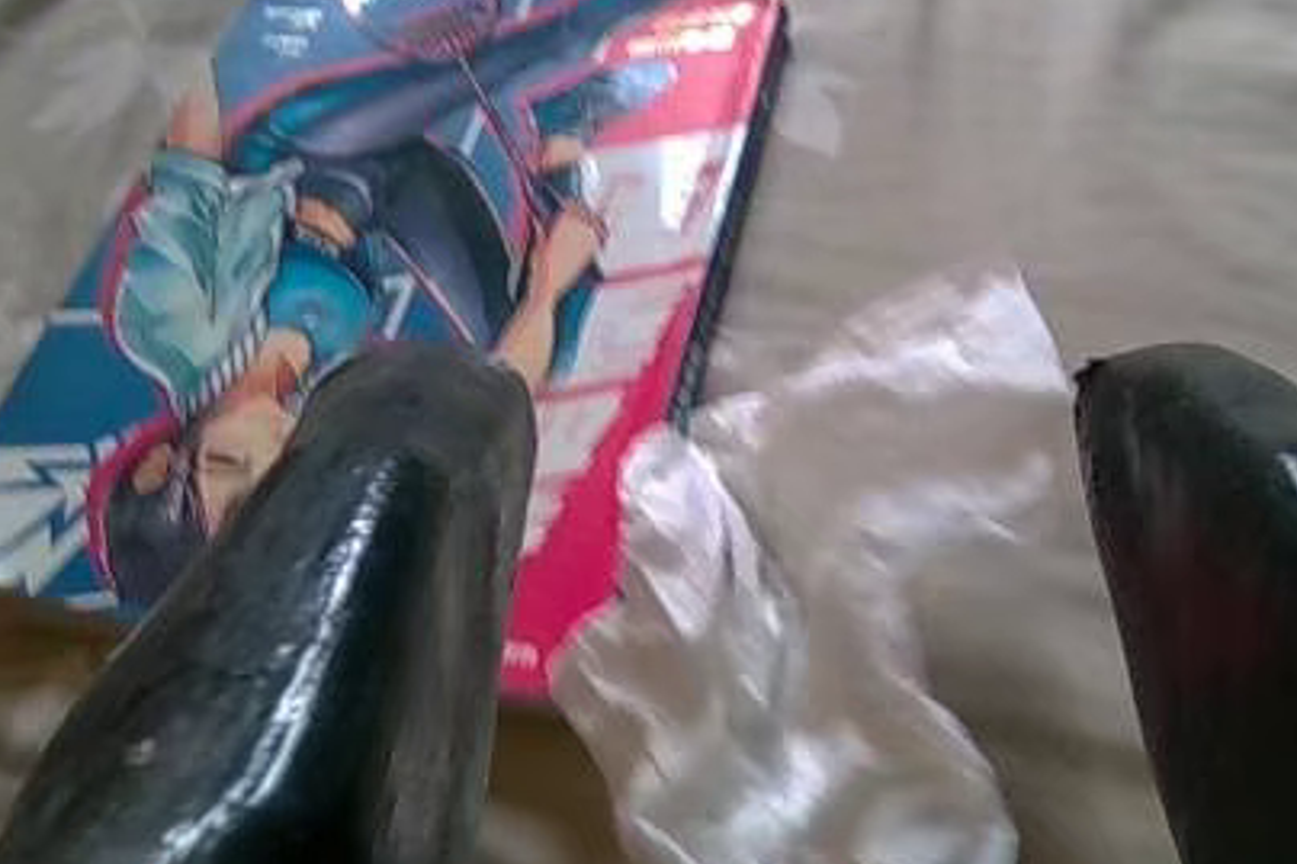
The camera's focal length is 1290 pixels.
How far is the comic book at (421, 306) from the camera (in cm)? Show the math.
True size ≈ 15.9 cm
Edge pixels: (106, 230), (699, 374)
Apparent size = √((699 − 106)² + (374 − 230)²) = 610 px
Distance = focal length × true size ÷ apparent size = 1290 × 15.9 ÷ 610 = 33.6 cm
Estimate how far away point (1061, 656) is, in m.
0.285
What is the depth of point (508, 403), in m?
0.089
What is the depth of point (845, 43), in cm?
38.4
